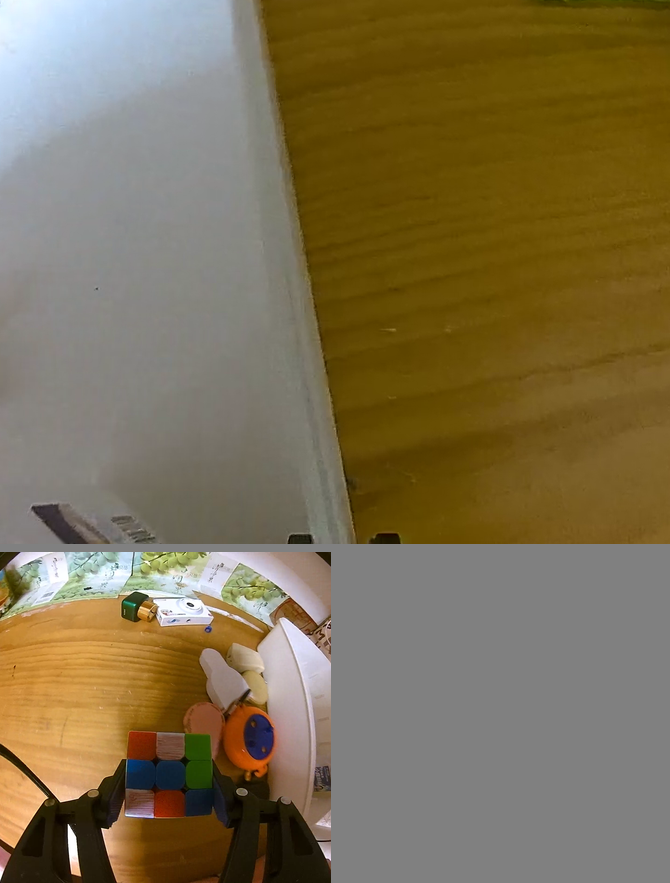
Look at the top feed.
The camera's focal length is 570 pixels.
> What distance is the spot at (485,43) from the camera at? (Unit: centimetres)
15.2
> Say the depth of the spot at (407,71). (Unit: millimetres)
151
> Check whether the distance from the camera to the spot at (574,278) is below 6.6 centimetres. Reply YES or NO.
NO
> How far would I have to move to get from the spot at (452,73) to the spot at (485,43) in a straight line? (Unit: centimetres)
1.6
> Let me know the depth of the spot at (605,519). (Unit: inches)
4.5
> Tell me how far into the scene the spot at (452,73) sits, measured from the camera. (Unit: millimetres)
150
